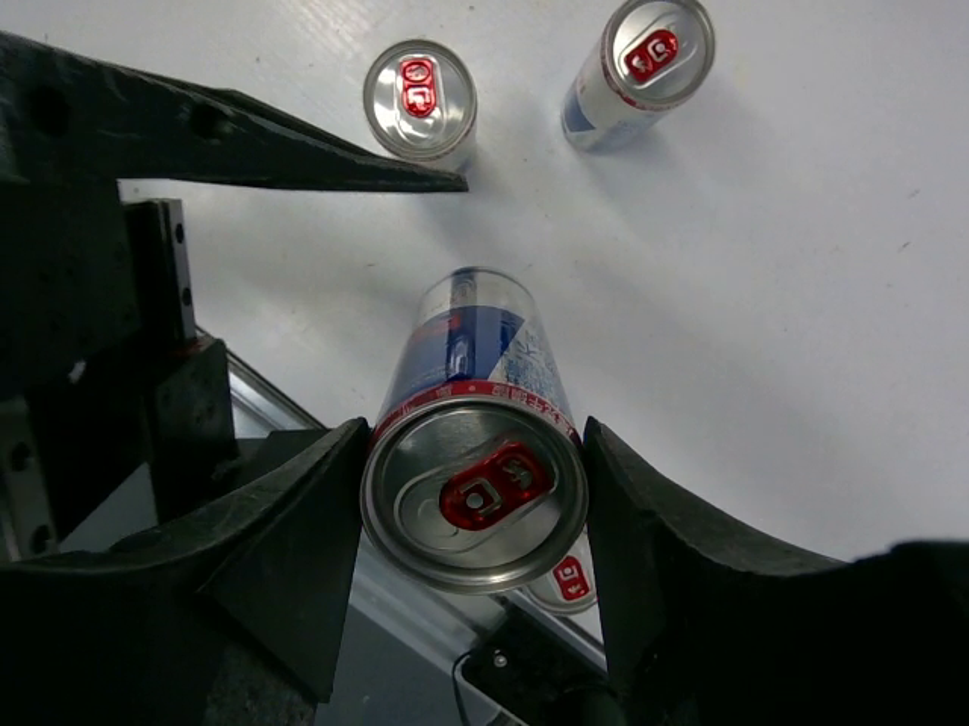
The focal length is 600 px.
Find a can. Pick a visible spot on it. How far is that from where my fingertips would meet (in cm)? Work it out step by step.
Where the fingertips would meet: at (475, 433), depth ≈ 14.9 cm
Can: at (651, 61), depth ≈ 27.0 cm
Forward = object depth - fingertip depth = 27.0 - 14.9 = 12.1 cm
Right of the fingertips ≈ 7.6 cm
Down from the fingertips ≈ -15.5 cm
Straight-line distance = sqrt(forward^2 + right^2 + down^2) = sqrt(12.1^2 + 7.6^2 + (-15.5)^2) = 21.1 cm
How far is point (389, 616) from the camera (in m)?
0.45
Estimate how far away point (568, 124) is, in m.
0.38
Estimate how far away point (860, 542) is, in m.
0.46
